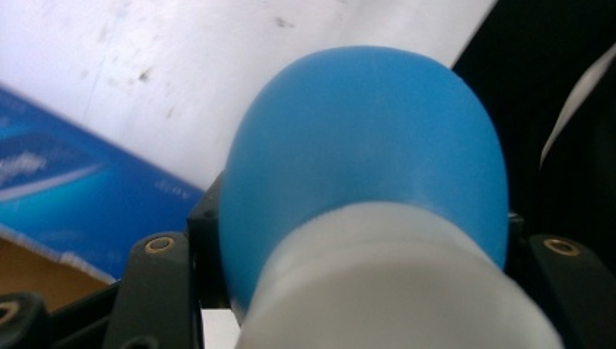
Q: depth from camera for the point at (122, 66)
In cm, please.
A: about 30 cm
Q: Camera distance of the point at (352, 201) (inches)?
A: about 3 in
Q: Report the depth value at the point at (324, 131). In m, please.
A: about 0.08 m
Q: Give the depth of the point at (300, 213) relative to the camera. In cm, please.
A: about 8 cm
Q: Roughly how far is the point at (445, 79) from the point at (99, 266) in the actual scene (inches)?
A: about 9 in
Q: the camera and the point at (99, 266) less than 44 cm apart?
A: yes
